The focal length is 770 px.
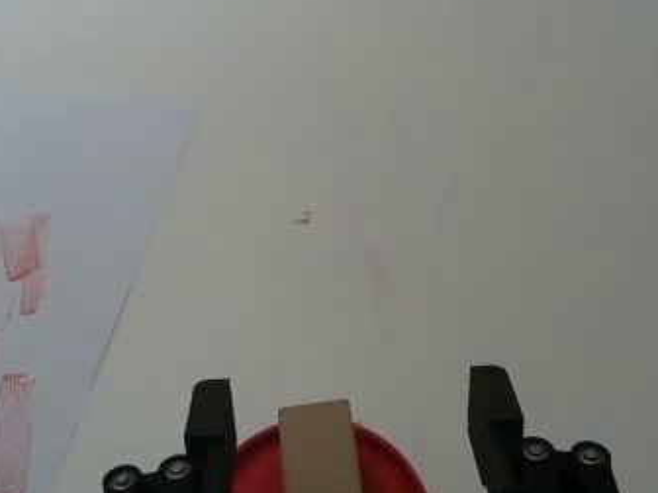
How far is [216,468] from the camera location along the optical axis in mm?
152

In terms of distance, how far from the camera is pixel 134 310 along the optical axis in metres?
0.27

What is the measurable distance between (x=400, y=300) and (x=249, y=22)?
16.1 centimetres

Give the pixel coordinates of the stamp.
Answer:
(316,486)

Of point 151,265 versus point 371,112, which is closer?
point 151,265

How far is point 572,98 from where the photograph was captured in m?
0.31

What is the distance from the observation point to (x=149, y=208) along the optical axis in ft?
0.97

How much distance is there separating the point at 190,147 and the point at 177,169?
1.2 cm

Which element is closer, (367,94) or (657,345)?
(657,345)

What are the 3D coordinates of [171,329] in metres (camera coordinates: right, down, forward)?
(-0.053, 0.028, 0.264)

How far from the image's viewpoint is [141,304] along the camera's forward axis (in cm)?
27.0

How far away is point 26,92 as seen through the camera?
1.101ft

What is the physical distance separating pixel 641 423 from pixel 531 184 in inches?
3.79

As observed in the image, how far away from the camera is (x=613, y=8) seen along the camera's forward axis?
0.34m

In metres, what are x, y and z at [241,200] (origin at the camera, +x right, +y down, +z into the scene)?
(-0.033, -0.018, 0.294)

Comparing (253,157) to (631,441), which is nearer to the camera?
(631,441)

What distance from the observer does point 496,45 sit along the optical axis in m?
0.33

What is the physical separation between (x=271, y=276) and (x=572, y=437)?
0.366ft
